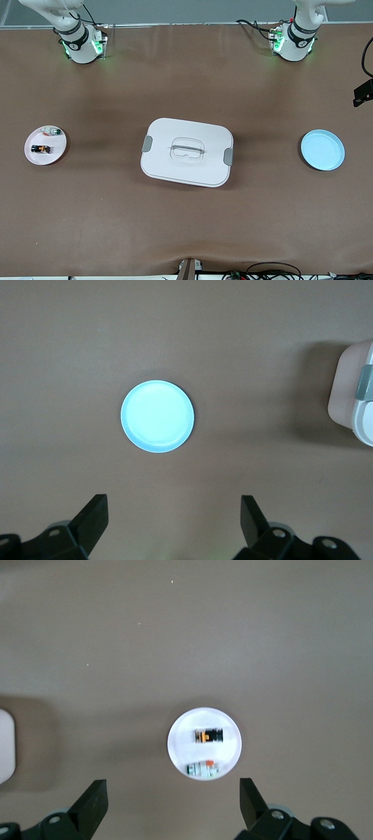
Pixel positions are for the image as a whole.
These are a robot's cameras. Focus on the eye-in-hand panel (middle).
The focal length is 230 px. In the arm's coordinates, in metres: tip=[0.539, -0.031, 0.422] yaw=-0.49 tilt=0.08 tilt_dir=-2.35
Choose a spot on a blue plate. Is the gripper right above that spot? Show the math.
Blue plate: at (158, 416)
Where the gripper would land: (188, 420)
Error right in the image ≈ -0.077 m
Error up in the image ≈ 0.012 m
Image right, in the arm's axes = (cos(yaw), sin(yaw)) = (cos(-0.49), sin(-0.49)) = (0.882, -0.471)
Image up, in the arm's axes = (-sin(yaw), cos(yaw)) = (0.471, 0.882)
Move = error right · image right + error up · image up = -0.077 · (0.882, -0.471) + 0.012 · (0.471, 0.882) = (-0.062, 0.047) m
Target = tip + move = (0.539, -0.031) + (-0.062, 0.047) = (0.477, 0.016) m
Distance to move = √((-0.062)² + 0.047²) = 0.078 m
Lined up (within 0.02 m)? 0.078 ≥ 0.02, so no
